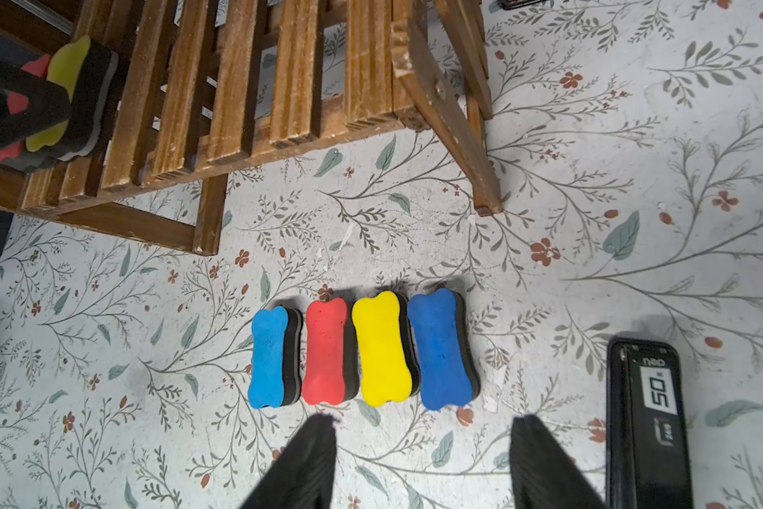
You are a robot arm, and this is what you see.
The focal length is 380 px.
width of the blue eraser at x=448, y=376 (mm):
34
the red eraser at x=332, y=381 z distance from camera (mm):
275
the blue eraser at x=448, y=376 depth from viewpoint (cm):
24.4
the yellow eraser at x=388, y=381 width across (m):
0.038
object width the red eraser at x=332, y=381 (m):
0.039
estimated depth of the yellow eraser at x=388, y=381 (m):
0.260
